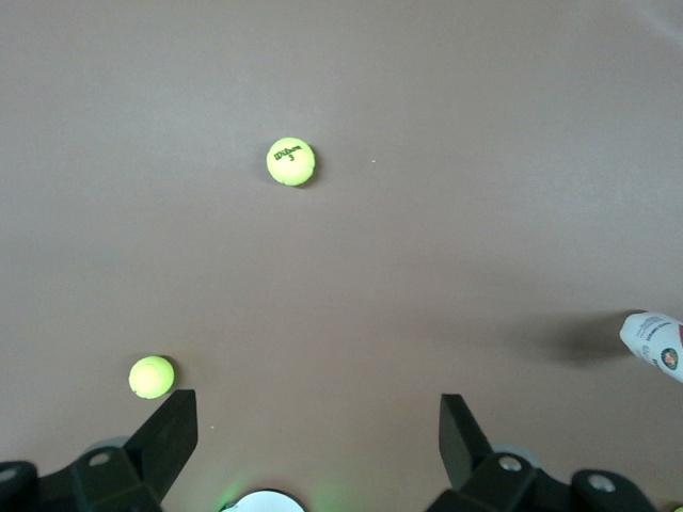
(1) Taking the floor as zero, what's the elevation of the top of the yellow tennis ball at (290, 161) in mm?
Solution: 59 mm
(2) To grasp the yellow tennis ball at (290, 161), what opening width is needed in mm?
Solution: 68 mm
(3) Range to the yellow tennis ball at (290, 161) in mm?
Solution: 585 mm
